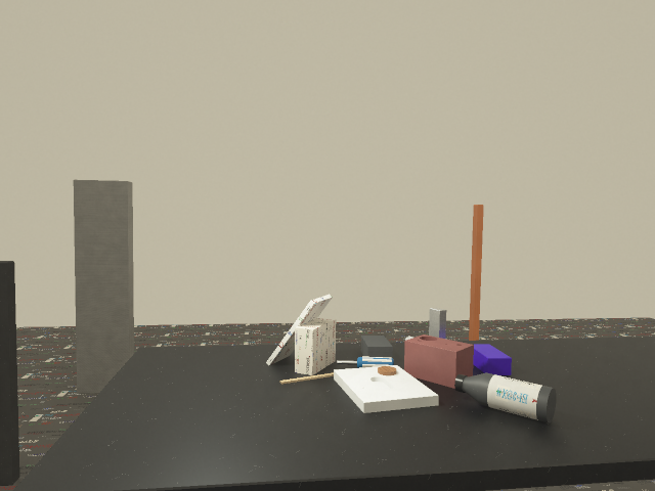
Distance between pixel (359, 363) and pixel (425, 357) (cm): 14
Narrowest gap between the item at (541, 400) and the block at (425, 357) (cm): 3
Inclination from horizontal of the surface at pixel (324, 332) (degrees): 90
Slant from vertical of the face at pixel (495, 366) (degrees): 0
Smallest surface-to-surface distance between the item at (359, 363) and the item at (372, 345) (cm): 2
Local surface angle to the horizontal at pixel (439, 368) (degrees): 90
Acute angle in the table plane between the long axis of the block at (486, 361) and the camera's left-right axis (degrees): 85
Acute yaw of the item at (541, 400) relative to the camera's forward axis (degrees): 50
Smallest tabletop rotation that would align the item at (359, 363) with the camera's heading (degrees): 86
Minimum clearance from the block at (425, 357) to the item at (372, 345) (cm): 6
